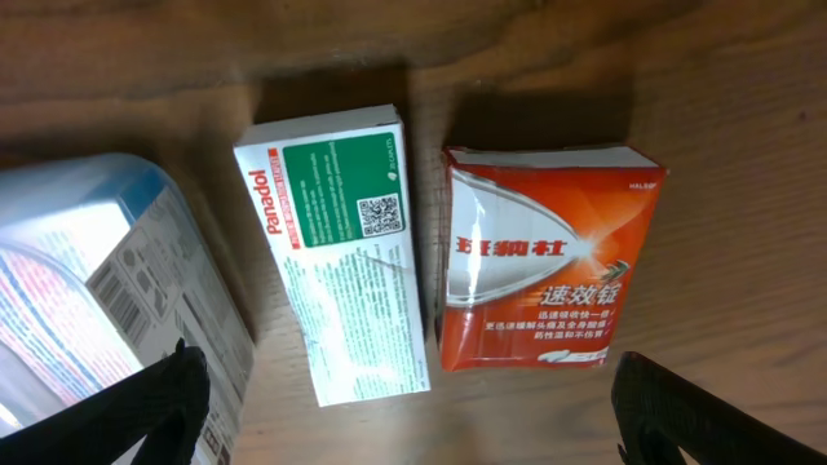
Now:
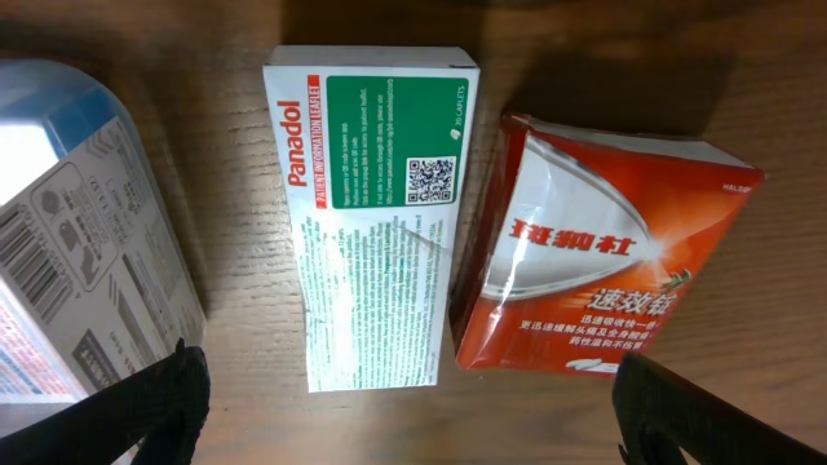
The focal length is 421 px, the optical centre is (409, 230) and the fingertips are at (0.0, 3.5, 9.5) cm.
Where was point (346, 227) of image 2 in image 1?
[319, 262]
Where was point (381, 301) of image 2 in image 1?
[362, 319]
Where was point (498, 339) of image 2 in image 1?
[469, 341]
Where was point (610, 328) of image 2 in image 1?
[568, 321]
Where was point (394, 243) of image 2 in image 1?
[362, 269]
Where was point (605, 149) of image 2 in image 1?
[518, 169]
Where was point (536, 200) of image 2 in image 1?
[471, 219]
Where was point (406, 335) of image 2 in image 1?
[390, 346]
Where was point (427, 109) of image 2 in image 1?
[364, 160]
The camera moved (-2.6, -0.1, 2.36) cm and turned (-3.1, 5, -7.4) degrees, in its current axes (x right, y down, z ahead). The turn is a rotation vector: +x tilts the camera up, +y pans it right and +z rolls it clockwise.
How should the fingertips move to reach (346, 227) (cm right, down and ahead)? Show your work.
In image 1: (319, 262)
Lens distortion: small
Corrected for the turn = (319, 262) rotated by (3.1, -5, 7.4) degrees = (278, 225)
Shift in x = 278 − 346 = -68 px
Pixels from centre = 278 − 409 = -131 px
Depth = (focal length × move right − pixels from centre × move ahead) ÷ shift = (421 × (-2.6) − (-131) × 2.36) ÷ (-68) = (-1094.6 − (-309.16)) ÷ (-68) = -785.44 ÷ (-68) = 11.6 cm
Right of the camera = (x − centre x) × depth ÷ focal length = (346 − 409) × 11.6 ÷ 421 = -1.7 cm
Down from the camera = (y − centre y) × depth ÷ focal length = (227 − 230) × 11.6 ÷ 421 = -0.1 cm
Offset = (right, down, depth) − fingertips = (-1.7, -0.1, 11.6) − (0.0, 3.5, 9.5) = (-1.7, -3.6, 2.1) cm
If I closed now, would that point be between the fingertips? no
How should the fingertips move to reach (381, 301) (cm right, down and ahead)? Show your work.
In image 1: (362, 319)
Lens distortion: small
Corrected for the turn = (362, 319) rotated by (3.1, -5, 7.4) degrees = (315, 287)
Shift in x = 315 − 381 = -66 px
Pixels from centre = 315 − 409 = -94 px
Depth = (focal length × move right − pixels from centre × move ahead) ÷ shift = (421 × (-2.6) − (-94) × 2.36) ÷ (-66) = (-1094.6 − (-221.84)) ÷ (-66) = -872.76 ÷ (-66) = 13.2 cm
Right of the camera = (x − centre x) × depth ÷ focal length = (381 − 409) × 13.2 ÷ 421 = -0.9 cm
Down from the camera = (y − centre y) × depth ÷ focal length = (301 − 230) × 13.2 ÷ 421 = 2.2 cm
Offset = (right, down, depth) − fingertips = (-0.9, 2.2, 13.2) − (0.0, 3.5, 9.5) = (-0.9, -1.3, 3.7) cm
If I closed now, would that point be between the fingertips? no
